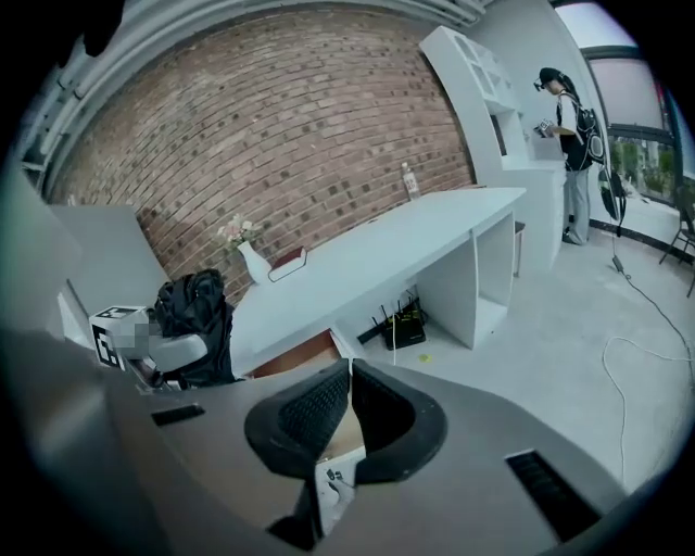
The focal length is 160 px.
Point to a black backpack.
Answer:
(197, 314)

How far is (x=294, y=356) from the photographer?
19.60 inches

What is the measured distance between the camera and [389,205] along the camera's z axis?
0.934 metres

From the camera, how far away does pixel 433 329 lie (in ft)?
3.180

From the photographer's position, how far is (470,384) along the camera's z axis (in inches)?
23.71

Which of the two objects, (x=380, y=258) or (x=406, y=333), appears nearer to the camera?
(x=380, y=258)

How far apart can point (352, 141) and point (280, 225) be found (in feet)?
1.977

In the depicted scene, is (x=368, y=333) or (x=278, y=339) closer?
(x=278, y=339)

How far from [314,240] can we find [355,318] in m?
0.532

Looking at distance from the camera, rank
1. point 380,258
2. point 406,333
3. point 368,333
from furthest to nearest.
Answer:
point 368,333, point 406,333, point 380,258

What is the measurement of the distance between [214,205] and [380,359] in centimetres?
127.0

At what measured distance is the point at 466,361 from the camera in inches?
27.92

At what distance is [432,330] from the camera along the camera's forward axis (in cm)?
96.6

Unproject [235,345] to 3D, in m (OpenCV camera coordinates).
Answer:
(-0.309, 0.183, 0.363)

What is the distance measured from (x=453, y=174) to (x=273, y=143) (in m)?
1.229

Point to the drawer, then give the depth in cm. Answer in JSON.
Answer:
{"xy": [292, 355], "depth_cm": 49.4}

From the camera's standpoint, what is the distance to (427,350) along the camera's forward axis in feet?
2.868

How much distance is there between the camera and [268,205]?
2.403ft

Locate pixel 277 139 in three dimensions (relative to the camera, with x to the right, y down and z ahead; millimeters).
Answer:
(-369, -686, 633)
